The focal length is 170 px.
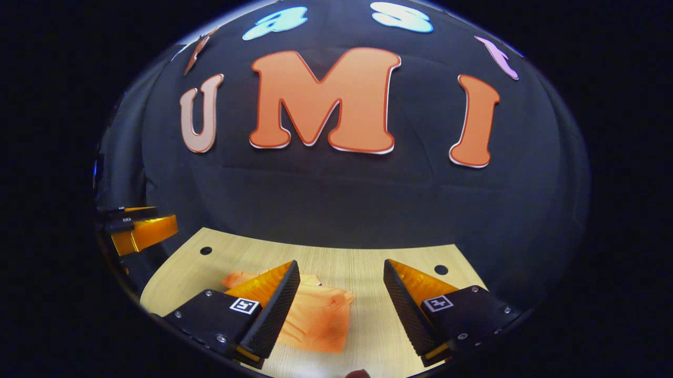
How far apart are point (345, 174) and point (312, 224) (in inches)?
8.26

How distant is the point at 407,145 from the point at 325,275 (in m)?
0.44

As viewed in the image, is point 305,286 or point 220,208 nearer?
point 305,286

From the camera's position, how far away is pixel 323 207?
460 mm

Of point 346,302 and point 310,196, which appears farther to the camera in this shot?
point 310,196

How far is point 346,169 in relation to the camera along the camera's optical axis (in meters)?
0.40

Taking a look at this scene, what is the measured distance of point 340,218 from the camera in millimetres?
476

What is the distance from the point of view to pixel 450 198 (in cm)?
41.4

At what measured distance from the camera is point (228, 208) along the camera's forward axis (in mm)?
498

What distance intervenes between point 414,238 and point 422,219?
95mm

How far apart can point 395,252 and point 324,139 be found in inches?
18.16

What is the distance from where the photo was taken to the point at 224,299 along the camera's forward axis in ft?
0.20

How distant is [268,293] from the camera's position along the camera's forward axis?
0.09 meters

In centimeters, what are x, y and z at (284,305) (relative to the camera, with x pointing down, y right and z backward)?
(9.1, -3.8, -9.1)

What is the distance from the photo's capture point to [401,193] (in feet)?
1.38

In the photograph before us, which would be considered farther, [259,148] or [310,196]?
[310,196]

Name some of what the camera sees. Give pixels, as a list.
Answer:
- shirt (321,321)

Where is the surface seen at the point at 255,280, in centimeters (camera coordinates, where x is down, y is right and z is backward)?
(7.5, -6.2, -10.1)
